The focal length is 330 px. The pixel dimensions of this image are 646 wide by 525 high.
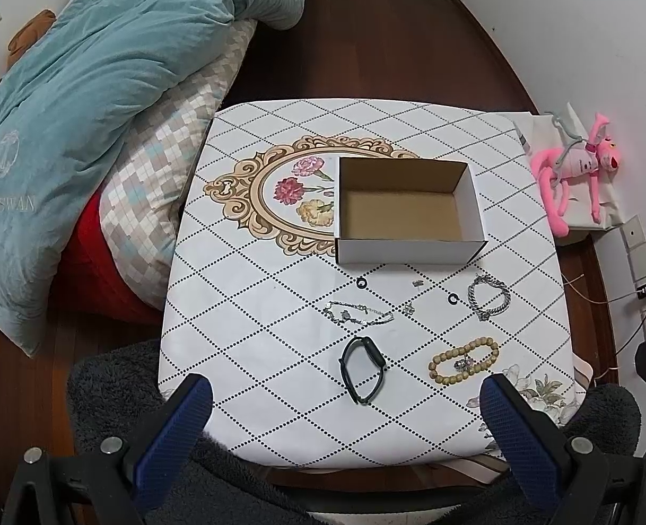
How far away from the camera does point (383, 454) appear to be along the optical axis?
0.32 metres

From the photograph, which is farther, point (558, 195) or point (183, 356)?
point (558, 195)

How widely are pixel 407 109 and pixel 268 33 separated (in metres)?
1.37

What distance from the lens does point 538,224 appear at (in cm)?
42.3

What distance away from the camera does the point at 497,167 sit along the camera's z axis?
468mm

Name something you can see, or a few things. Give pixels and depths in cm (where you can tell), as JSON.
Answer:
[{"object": "wooden bead bracelet", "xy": [463, 361]}, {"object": "black band", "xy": [364, 369]}, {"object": "thin silver chain", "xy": [356, 314]}, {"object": "open cardboard box", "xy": [407, 209], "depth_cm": 43.8}, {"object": "bed", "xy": [75, 96]}, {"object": "chunky silver bracelet", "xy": [488, 296]}]

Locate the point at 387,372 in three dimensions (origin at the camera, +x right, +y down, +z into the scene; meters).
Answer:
(0.075, 0.128, 0.359)

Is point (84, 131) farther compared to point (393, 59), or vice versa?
point (393, 59)

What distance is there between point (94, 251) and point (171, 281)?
165mm

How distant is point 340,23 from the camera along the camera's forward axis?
4.662ft

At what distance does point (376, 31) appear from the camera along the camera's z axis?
54.07 inches

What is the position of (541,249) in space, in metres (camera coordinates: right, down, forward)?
(0.325, -0.024, 0.407)

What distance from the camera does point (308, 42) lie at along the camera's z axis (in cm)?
134.0

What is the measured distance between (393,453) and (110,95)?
644mm

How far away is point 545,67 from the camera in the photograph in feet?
2.88

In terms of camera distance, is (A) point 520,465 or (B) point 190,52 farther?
(B) point 190,52

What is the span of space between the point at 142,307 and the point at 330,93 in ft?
3.39

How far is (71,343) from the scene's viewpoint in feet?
2.71
